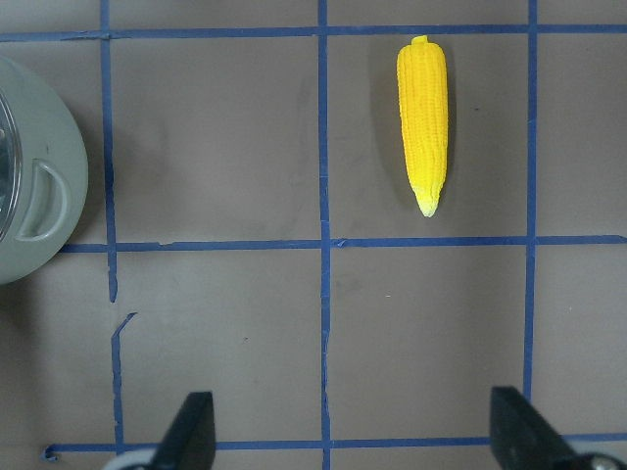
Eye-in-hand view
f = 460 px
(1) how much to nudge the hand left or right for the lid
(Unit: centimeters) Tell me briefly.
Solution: Roughly 26.8cm to the left.
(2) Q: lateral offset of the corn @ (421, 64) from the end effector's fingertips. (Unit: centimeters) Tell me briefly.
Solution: It's 9.5cm to the right.
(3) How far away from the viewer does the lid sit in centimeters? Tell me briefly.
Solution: The camera is 37.7cm from the lid.
